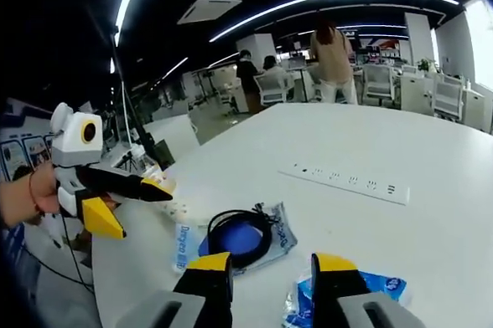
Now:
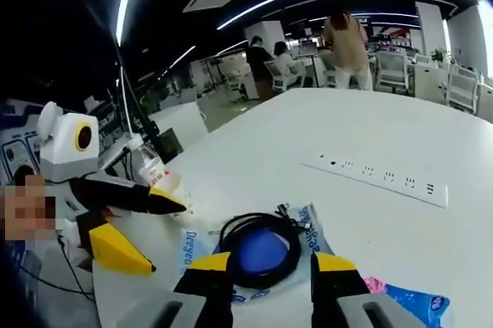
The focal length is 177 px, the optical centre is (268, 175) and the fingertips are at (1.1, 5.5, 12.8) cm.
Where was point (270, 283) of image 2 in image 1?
[247, 263]
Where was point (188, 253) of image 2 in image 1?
[182, 243]
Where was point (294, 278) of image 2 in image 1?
[266, 258]
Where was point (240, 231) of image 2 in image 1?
[224, 225]
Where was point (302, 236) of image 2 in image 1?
[273, 227]
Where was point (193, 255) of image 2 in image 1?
[186, 245]
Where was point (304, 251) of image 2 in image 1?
[274, 238]
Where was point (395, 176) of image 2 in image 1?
[358, 180]
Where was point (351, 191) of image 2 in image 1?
[318, 192]
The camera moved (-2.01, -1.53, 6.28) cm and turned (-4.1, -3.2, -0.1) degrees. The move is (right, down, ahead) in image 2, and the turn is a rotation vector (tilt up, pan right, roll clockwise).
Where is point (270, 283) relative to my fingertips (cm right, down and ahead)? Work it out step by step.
Same point in image 1: (247, 263)
Lens distortion: too large to triangulate
Estimated depth: about 17.3 cm
Right of the camera: about 0.2 cm
Down from the camera: about 12.2 cm
From the fingertips = (right, down, depth) - fingertips = (0.2, 12.2, 17.3) - (1.1, 5.5, 12.8) = (-0.9, 6.7, 4.5) cm
Between the fingers? no
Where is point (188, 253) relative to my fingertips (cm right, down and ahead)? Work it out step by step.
Same point in image 1: (182, 243)
Lens distortion: large, but it mostly cancels out here
Without the rotation = (182, 243) rotated by (4.1, 3.2, 0.1) degrees = (196, 227)
Disparity in y = 227 - 253 = -26 px
Pixels from centre = 227 - 175 = 52 px
Depth = (focal length * move down - pixels from centre * move ahead) / disparity = (177 * (-1.53) - 52 * 6.28) / (-26) = (-270.81 - 326.56) / (-26) = -597.37 / (-26) = 23.0 cm
Right of the camera: about -12.2 cm
Down from the camera: about 12.0 cm
From the fingertips = (right, down, depth) - fingertips = (-12.2, 12.0, 23.0) - (1.1, 5.5, 12.8) = (-13.3, 6.5, 10.2) cm
Between the fingers? no
